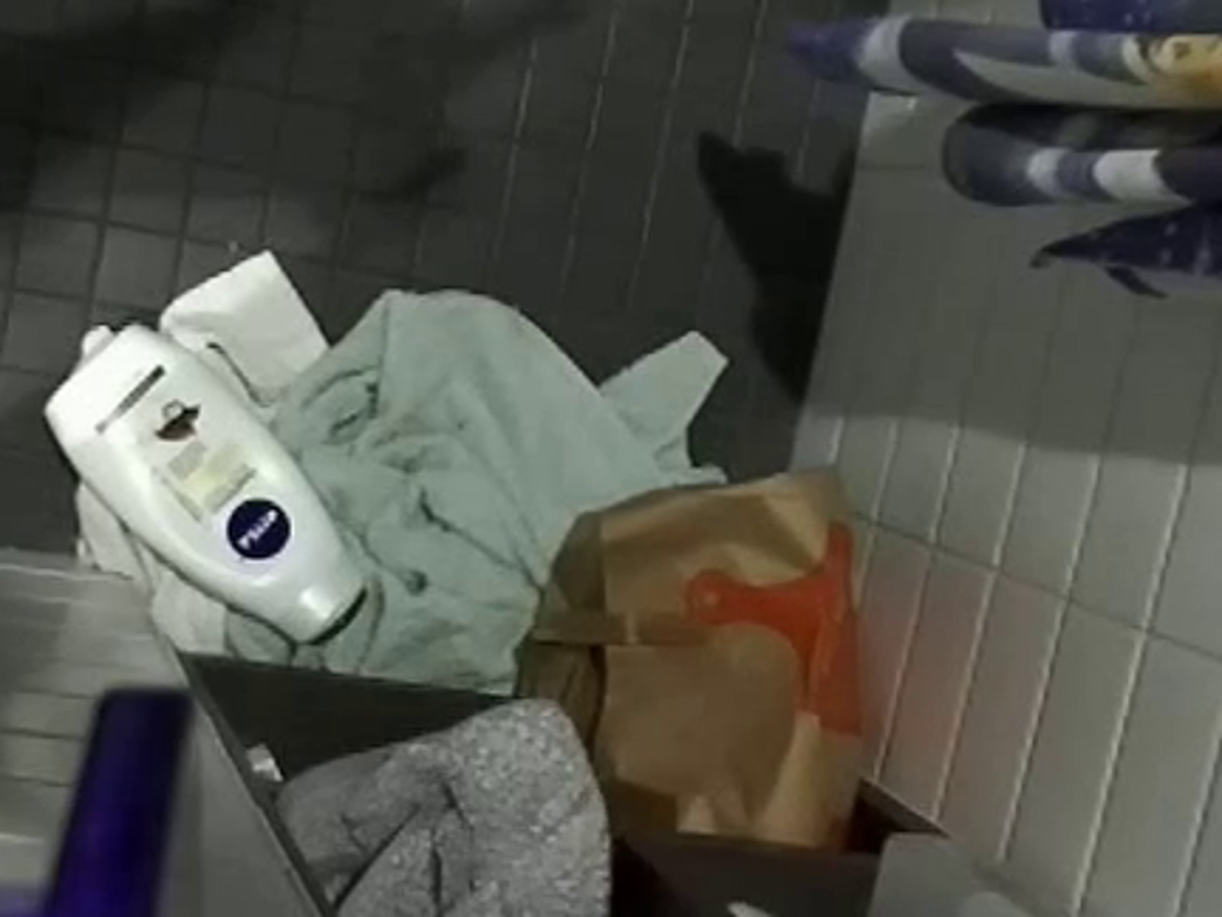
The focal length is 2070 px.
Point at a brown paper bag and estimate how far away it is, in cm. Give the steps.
Location: (683, 652)
Endpoints: (680, 490), (695, 830)
Size in pixels = sqrt((695 - 680)^2 + (830 - 490)^2) = 340 px
True size: about 20.4 cm
Distance = focal length * true size / size in pixels = 2070 * 20.4 / 340 = 124.2 cm
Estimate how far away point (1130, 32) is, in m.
0.926
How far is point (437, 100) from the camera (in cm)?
137.4
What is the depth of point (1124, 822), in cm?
105.0
